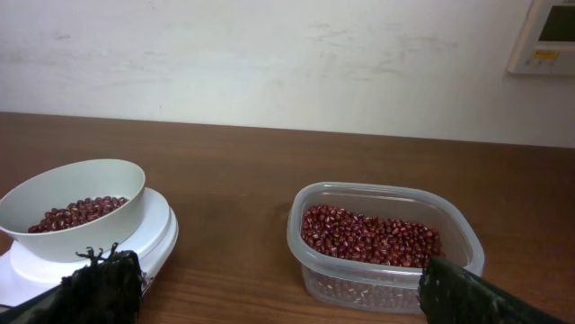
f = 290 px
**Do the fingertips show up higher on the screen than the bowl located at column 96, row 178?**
no

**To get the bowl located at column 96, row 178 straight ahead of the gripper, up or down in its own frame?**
down

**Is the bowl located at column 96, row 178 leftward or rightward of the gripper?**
left

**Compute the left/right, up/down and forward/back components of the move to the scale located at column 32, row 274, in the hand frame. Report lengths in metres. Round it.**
0.22 metres to the left, 0.12 metres down, 0.12 metres forward

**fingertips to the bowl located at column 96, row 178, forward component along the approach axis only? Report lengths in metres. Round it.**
0.22 metres

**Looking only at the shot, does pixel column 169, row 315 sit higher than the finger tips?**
no

